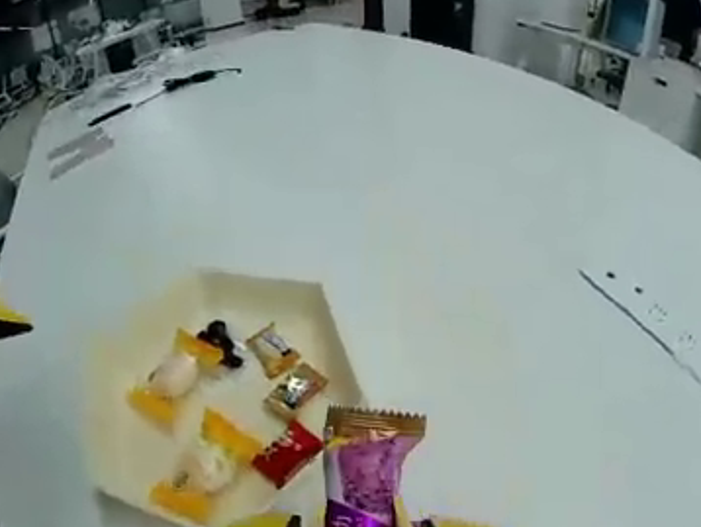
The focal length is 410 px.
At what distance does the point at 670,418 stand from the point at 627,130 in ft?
2.211

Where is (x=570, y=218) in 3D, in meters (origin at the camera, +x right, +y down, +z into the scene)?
(0.256, -0.062, 0.435)

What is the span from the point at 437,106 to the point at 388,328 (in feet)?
1.699

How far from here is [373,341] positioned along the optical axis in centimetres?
31.5

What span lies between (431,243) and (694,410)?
0.967 ft

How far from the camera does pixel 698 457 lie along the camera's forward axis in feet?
0.687

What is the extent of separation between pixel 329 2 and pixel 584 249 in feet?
22.126

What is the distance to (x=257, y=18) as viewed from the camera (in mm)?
5655

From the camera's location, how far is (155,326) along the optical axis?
12.48 inches

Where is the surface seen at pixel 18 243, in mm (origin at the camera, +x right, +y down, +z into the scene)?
(-511, -58, 488)

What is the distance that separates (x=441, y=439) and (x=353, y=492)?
5.97 inches

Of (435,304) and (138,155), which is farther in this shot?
(138,155)

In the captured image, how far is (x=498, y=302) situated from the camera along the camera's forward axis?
340mm

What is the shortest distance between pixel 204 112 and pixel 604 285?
0.748 meters

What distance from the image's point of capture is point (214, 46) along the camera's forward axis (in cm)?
142.6

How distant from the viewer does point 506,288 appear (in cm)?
35.2

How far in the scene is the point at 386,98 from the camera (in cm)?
72.8

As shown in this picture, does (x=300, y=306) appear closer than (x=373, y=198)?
Yes

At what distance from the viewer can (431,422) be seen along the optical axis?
0.260 meters

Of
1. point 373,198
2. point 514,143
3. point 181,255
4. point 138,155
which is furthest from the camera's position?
point 138,155

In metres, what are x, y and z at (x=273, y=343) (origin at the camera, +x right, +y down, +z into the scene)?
(-0.058, 0.059, 0.299)

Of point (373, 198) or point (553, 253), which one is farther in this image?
point (373, 198)

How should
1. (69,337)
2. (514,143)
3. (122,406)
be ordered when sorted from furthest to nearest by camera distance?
1. (514,143)
2. (69,337)
3. (122,406)
